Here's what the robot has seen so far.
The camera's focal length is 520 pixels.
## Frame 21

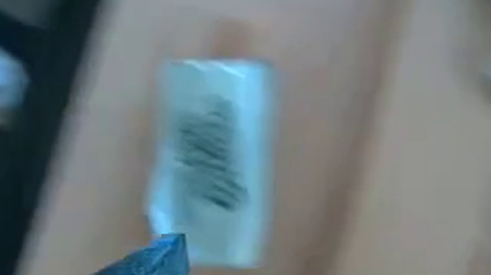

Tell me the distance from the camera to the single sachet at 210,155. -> 15.9 cm
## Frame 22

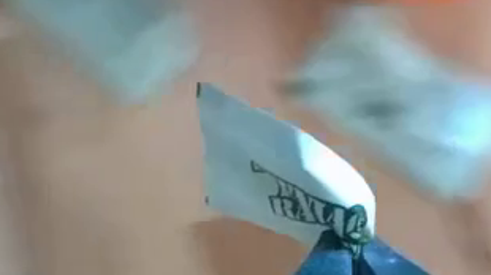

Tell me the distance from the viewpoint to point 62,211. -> 14.4 cm
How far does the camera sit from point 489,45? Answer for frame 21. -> 15.2 cm
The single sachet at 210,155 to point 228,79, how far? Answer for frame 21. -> 2.4 cm
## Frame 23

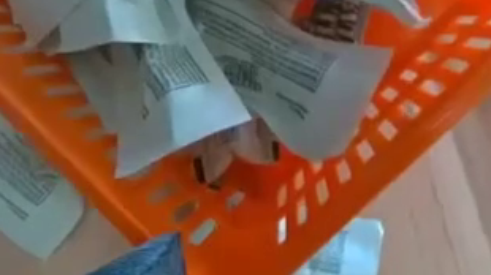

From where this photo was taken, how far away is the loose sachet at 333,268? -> 16.0 cm
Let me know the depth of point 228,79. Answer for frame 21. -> 16.2 cm
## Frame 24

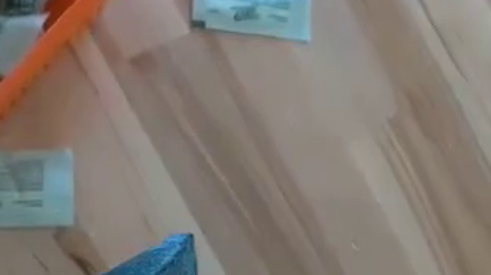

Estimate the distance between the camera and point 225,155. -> 25.8 cm
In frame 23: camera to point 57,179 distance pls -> 16.5 cm
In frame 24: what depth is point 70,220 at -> 23.7 cm
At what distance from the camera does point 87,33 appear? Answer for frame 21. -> 17.7 cm
